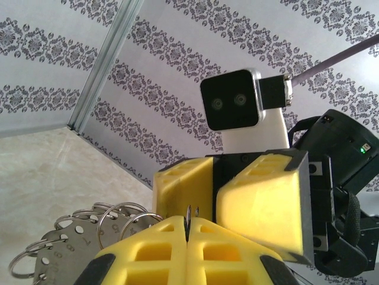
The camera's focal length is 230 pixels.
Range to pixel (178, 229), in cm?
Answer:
8.0 centimetres, roughly.
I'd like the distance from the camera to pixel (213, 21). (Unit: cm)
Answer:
Close to 61.3 centimetres.
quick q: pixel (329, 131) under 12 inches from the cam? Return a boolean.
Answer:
True
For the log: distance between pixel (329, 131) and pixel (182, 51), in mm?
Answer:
About 525 millimetres apart.
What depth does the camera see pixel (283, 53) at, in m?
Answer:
0.584 metres or so.
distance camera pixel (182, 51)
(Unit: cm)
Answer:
About 64.7 centimetres from the camera.
